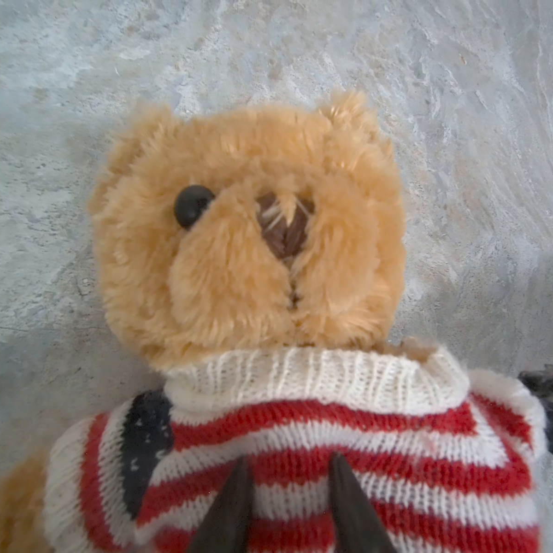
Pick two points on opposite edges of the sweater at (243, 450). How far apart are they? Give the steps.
Real size ≈ 16.1 cm
Opposite edges: (51, 450), (544, 450)
Size in pixels = 544 − 51 = 493 px
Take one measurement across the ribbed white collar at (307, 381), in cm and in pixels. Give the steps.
Real size ≈ 9.7 cm
Opposite edges: (165, 384), (469, 379)
Size in pixels = √((469 − 165)² + (384 − 379)²) = 304 px
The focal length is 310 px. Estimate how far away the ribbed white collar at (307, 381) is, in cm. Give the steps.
Distance = focal length × real size / size in pixels = 310 × 9.7 / 304 = 9.9 cm
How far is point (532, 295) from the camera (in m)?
0.273
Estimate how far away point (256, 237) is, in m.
0.094
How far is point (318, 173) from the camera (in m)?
0.099
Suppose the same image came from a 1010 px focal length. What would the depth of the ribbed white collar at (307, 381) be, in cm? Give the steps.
Distance = focal length × real size / size in pixels = 1010 × 9.7 / 304 = 32.2 cm
